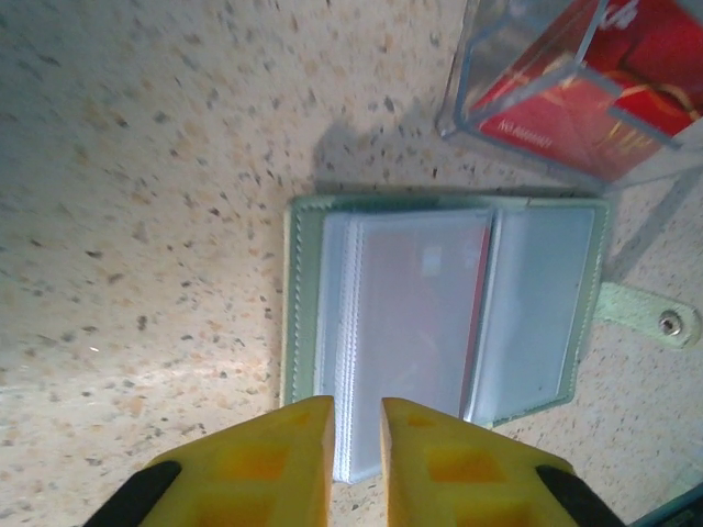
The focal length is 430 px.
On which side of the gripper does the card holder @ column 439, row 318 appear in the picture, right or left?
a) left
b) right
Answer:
b) right
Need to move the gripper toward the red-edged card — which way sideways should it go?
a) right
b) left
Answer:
a) right
